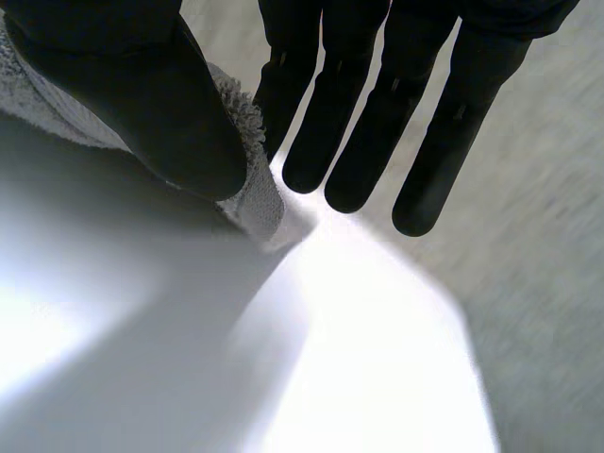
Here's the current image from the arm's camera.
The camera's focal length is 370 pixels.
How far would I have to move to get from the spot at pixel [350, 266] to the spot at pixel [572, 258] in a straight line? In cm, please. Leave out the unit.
35.9
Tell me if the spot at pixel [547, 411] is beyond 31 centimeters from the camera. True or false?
true
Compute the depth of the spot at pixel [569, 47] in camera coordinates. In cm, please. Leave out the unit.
47.4
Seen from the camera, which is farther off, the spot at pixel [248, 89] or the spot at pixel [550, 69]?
spot at pixel [248, 89]
